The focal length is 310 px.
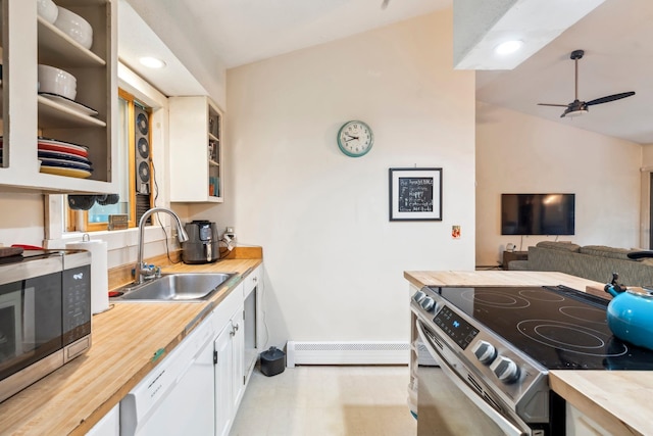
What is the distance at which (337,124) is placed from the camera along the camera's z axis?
270 cm

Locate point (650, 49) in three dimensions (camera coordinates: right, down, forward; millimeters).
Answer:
(3398, -1766, 3266)

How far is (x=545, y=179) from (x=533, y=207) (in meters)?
0.61

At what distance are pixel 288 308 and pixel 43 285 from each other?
6.91ft

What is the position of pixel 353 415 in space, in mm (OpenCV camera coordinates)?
(176, 1280, 2023)

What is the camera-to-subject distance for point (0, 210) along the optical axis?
3.52 ft

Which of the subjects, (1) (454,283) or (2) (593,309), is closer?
(2) (593,309)

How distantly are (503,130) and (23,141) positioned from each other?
248 inches

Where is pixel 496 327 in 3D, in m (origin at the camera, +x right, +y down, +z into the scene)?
(0.53, 0.34, 0.98)

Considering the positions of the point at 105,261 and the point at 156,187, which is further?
the point at 156,187

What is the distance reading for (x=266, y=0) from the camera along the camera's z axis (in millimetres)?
1931

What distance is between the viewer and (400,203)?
2717 mm

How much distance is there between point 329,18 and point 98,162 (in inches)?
76.2

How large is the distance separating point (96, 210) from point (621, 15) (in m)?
4.51

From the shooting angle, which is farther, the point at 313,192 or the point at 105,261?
the point at 313,192

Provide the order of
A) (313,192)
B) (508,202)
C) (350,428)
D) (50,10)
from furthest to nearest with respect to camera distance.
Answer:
(508,202) → (313,192) → (350,428) → (50,10)

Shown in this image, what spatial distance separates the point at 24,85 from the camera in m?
0.80

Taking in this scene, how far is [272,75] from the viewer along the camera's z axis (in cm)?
270

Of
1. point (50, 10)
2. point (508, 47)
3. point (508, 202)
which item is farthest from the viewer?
point (508, 202)

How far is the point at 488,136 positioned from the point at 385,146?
12.4 feet

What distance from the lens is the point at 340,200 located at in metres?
2.71

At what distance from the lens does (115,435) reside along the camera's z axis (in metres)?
0.73

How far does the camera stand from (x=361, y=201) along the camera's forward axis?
2.71 m
